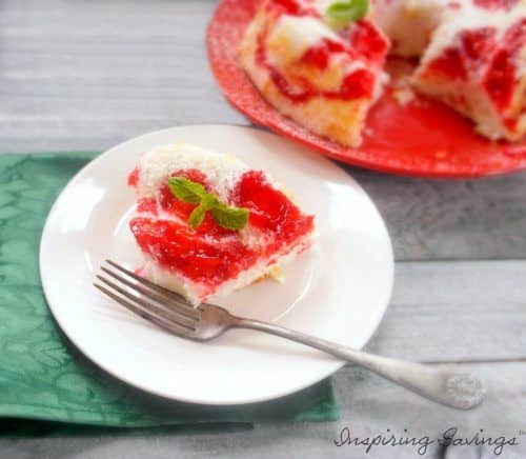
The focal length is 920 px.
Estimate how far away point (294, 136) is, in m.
0.531
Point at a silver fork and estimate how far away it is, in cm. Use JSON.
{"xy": [223, 320], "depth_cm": 43.8}
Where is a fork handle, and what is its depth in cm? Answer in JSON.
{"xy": [390, 368], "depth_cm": 42.3}
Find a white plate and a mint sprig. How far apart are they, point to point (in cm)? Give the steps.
White plate: pixel (239, 356), depth ≈ 42.7 cm
Mint sprig: pixel (207, 205), depth ≈ 44.3 cm
Difference across the image ≈ 7.2 cm
Depth difference = 44.3 - 42.7 = 1.6 cm
Distance = √(difference across the image² + depth difference²) = √(7.2² + 1.6²) = 7.4 cm
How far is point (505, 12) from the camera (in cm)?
58.8
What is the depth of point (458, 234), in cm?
52.6
